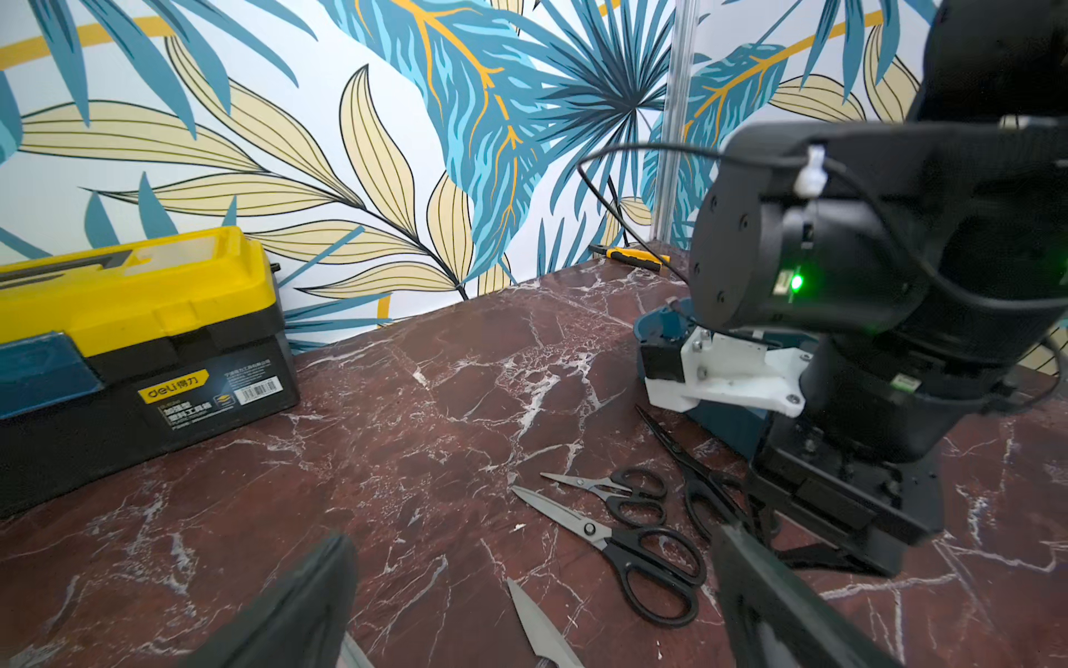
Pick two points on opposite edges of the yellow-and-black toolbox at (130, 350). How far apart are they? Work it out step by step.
Actual size: about 21.4 cm
Edge pixels: (112, 247), (149, 458)
Size in pixels = sqrt((149 - 112)^2 + (458 - 247)^2) = 214 px
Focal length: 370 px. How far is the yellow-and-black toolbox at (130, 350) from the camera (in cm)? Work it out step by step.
Depth = focal length * actual size / size in pixels = 370 * 21.4 / 214 = 37.0 cm
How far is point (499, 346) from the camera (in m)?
0.553
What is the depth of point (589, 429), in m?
0.413
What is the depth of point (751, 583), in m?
0.078
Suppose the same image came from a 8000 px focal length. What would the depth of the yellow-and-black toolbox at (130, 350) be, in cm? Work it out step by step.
Depth = focal length * actual size / size in pixels = 8000 * 21.4 / 214 = 800.0 cm
